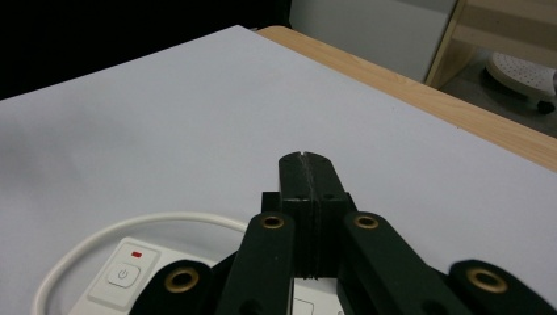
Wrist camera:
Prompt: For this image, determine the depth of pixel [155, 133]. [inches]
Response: Roughly 12 in.

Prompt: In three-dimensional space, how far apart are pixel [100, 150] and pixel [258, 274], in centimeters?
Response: That's roughly 30 cm.

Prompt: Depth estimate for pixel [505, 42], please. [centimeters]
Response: Maybe 111 cm.

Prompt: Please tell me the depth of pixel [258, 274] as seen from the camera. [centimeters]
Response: It's roughly 5 cm from the lens.

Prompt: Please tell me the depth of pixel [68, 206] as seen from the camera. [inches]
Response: 9 in from the camera.

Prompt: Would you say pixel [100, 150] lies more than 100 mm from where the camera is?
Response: Yes.

